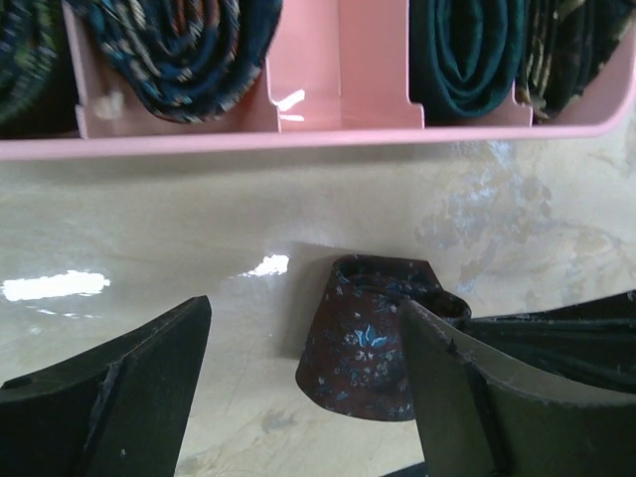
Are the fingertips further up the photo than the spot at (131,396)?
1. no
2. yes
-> 2
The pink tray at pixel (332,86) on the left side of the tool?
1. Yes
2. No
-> 2
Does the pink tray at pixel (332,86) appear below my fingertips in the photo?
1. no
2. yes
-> 1
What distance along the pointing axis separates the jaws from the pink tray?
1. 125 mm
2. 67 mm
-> 1
